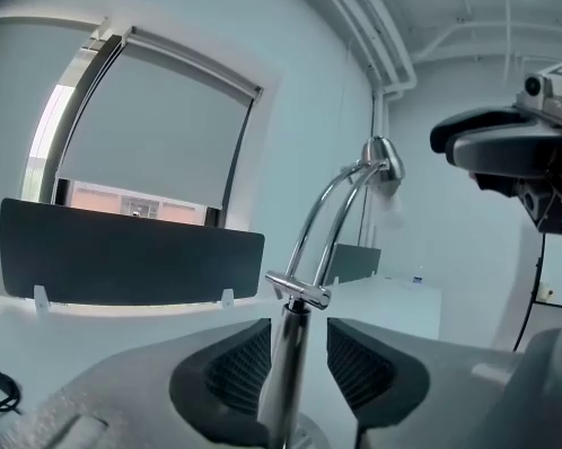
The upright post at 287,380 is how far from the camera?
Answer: 0.09 m
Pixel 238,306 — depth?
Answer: 0.55 m
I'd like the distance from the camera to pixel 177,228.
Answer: 0.44 m
